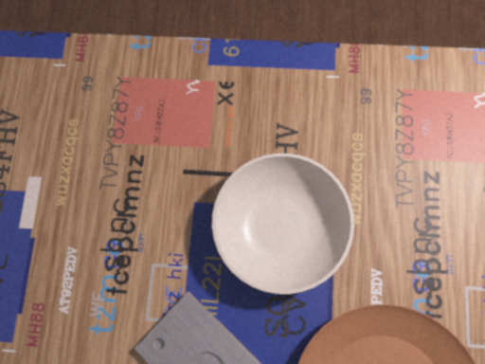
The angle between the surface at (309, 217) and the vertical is 87°.
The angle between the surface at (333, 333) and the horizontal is 30°.
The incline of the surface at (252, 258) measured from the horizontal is 39°.
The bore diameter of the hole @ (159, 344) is 0.4 inches.
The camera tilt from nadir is 14°.
